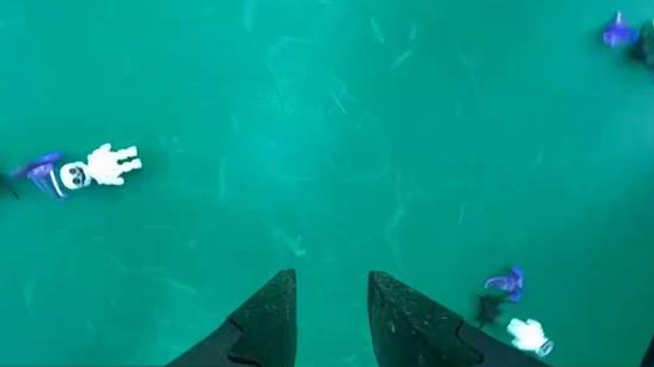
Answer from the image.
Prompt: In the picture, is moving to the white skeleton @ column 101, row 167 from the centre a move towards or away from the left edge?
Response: towards

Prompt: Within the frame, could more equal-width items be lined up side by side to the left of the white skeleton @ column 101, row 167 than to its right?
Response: no

